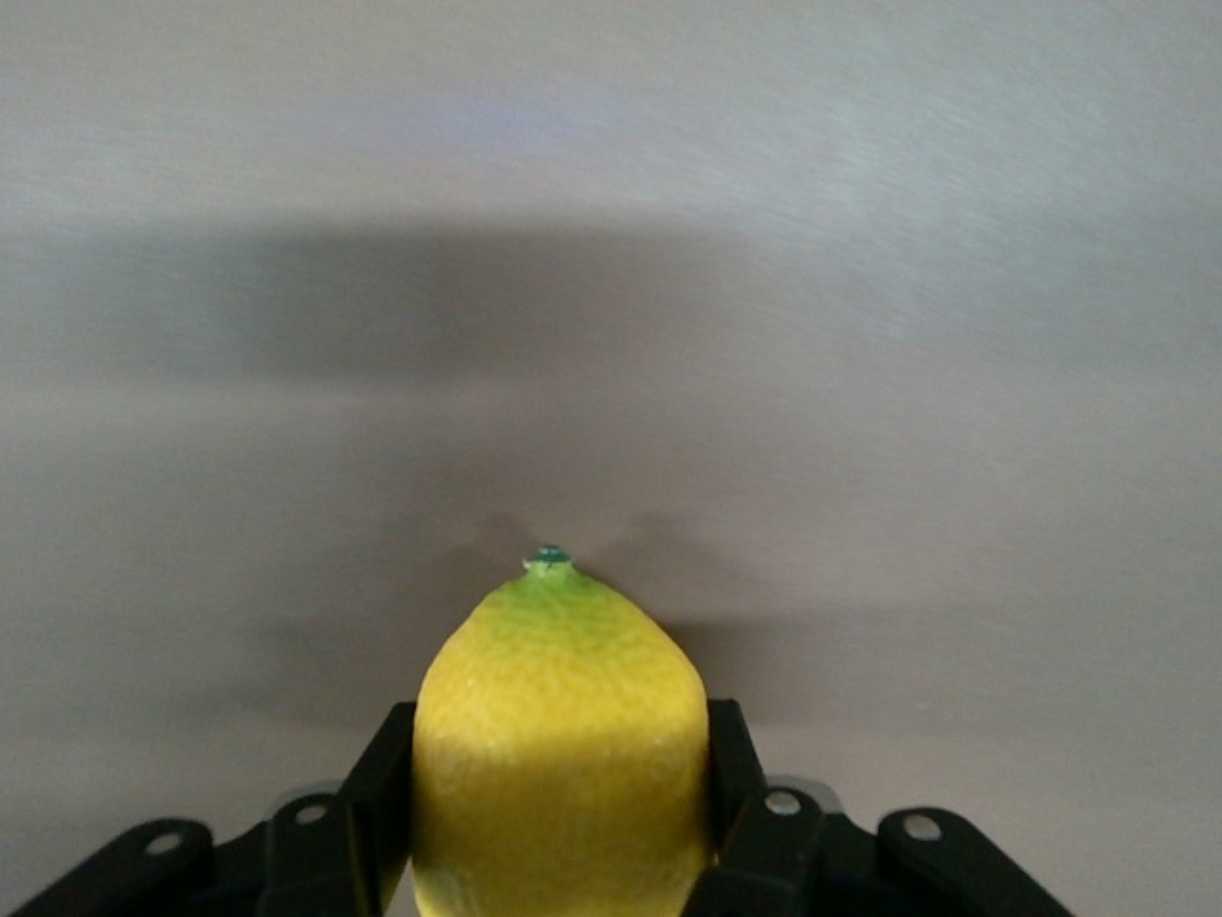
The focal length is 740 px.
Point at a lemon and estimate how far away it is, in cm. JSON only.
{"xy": [562, 746], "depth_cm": 11.4}
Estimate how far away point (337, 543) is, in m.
0.157
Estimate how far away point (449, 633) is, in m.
0.164
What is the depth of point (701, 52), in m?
0.129
